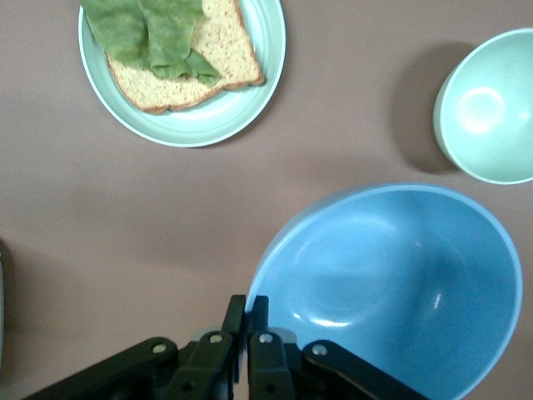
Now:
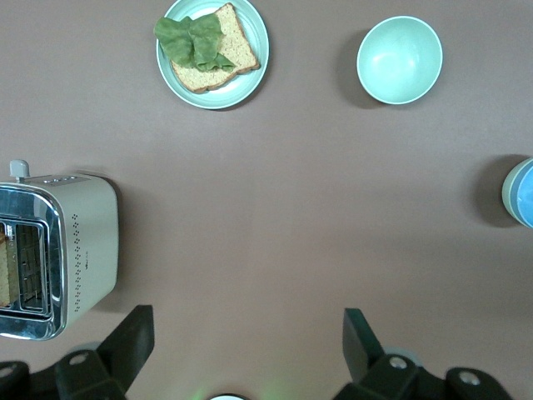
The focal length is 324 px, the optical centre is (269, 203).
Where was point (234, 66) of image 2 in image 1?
[219, 76]
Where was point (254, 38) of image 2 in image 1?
[260, 32]
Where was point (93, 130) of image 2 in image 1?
out of view
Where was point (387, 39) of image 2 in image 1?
[489, 66]
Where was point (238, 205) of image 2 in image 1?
[205, 299]
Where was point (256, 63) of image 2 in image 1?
[258, 77]
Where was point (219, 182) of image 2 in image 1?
[177, 261]
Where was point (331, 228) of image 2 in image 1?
hidden
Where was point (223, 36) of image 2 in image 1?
[205, 19]
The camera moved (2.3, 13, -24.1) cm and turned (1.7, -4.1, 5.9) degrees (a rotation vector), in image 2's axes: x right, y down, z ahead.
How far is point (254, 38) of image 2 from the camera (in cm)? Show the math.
In image 1: (260, 32)
Lens distortion: small
Without the rotation = (260, 32) rotated by (-1.7, 4.1, -5.9) degrees = (266, 45)
Parallax in x = 266 - 254 = 12 px
Pixels from centre = 266 - 269 = -3 px
Depth = (focal length × move right - pixels from centre × move ahead) / parallax = (324 × 2.3 - (-3) × (-24.1)) / 12 = (745.2 - 72.3) / 12 = 672.9 / 12 = 56.1 cm
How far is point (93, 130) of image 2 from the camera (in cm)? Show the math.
In image 1: out of view, so can't triangulate
Depth ≈ 62.3 cm
